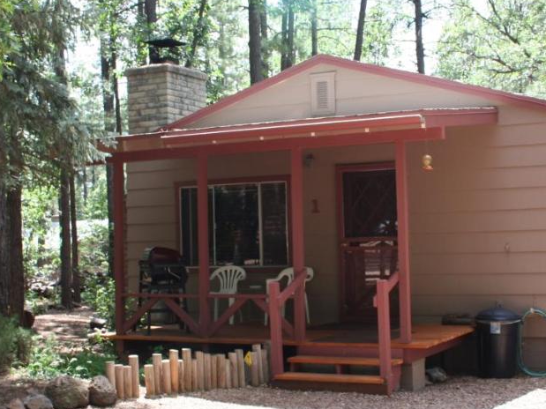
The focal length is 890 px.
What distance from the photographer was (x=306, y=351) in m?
8.78

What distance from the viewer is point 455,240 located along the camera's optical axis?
9.68 m

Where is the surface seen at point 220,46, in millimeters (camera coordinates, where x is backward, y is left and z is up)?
(-25248, 1455, 4460)

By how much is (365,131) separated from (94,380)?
3281mm

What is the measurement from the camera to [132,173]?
1170 centimetres

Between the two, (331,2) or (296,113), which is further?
(331,2)

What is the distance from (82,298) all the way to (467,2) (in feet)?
42.1

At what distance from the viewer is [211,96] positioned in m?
23.3

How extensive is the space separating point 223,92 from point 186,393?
18.3 m

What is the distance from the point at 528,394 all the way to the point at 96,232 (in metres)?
18.0

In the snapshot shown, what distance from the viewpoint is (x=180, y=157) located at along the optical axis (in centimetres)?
981

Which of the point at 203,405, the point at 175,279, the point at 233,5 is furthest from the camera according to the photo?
the point at 233,5

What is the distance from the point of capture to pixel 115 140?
9494mm

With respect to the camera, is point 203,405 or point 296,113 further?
point 296,113

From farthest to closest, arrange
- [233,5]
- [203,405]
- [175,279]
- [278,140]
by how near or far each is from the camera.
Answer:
[233,5] → [175,279] → [278,140] → [203,405]

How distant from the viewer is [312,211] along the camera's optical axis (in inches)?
419

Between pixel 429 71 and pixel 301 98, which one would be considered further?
pixel 429 71

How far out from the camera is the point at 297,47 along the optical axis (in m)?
27.7

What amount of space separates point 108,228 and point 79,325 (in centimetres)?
663

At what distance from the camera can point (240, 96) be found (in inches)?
432

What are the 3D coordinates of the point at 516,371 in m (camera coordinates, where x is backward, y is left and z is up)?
(-9.09, -2.50, -1.72)

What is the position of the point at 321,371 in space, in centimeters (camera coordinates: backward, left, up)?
(-889, -49, -166)

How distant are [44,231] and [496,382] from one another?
19.3 m
